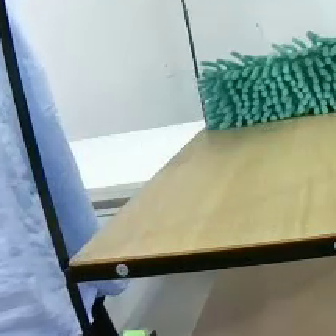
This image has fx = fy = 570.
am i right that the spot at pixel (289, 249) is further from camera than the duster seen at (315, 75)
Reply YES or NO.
NO

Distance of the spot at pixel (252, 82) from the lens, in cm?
Around 64 centimetres

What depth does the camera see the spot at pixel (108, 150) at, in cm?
Around 153 centimetres

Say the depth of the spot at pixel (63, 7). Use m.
Around 2.37 metres

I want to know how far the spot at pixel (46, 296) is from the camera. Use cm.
Around 53 centimetres

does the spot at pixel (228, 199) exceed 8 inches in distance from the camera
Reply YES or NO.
YES

